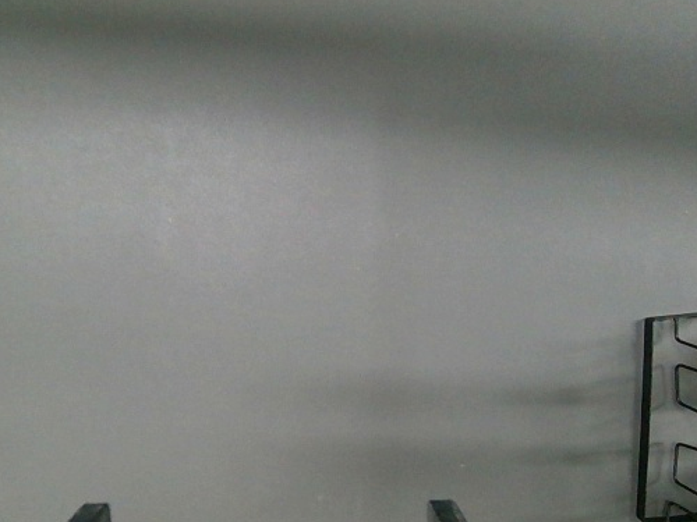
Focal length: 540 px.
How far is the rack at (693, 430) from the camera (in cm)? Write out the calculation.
Actual span ≈ 22.5 cm
Edges: (692, 313), (692, 521)
Span in the image = 521 - 313 = 208 px
Depth = focal length × actual span / span in the image = 540 × 22.5 / 208 = 58.4 cm
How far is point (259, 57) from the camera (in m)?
0.52
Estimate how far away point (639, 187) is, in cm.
54.1
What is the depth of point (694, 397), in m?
0.57
